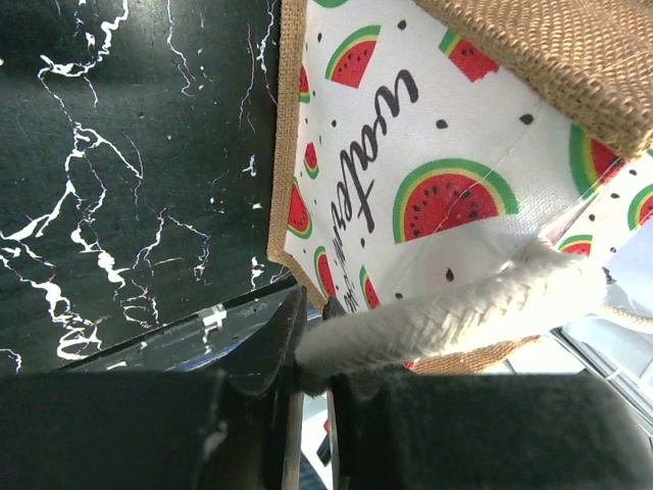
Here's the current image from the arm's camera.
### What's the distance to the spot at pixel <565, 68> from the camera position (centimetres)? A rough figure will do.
Approximately 10cm.

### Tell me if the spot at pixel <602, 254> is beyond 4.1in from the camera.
Yes.

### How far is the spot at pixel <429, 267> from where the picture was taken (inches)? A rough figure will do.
Around 6in.

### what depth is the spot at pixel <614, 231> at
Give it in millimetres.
Its depth is about 249mm.

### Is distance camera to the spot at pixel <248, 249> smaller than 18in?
Yes.

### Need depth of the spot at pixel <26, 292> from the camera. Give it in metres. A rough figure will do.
The depth is 0.22m.

